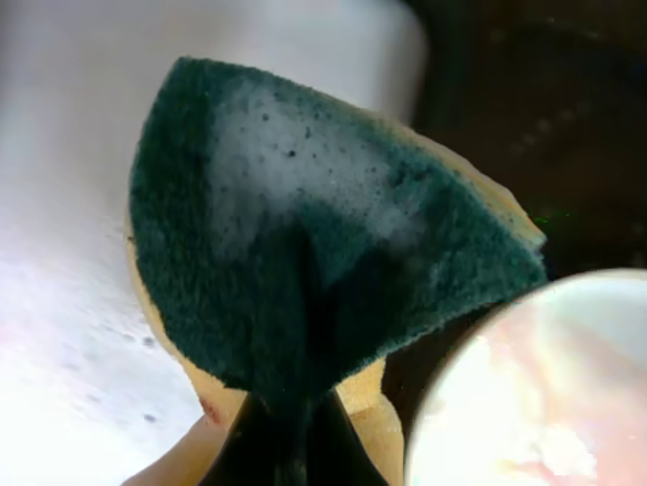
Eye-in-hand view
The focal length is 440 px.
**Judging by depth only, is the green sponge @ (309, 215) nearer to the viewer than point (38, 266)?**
Yes

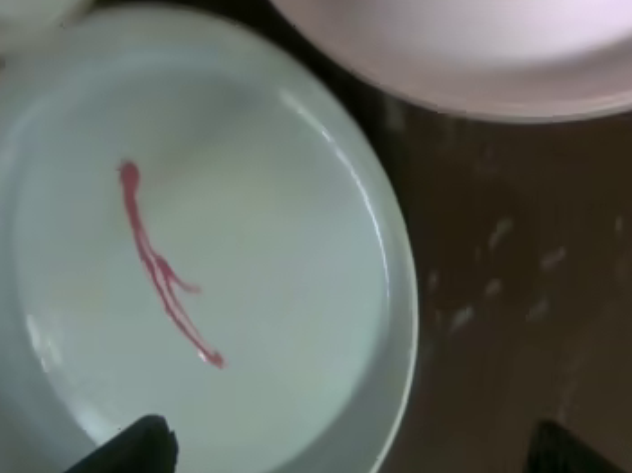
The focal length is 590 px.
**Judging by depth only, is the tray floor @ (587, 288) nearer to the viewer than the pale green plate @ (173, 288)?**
Yes

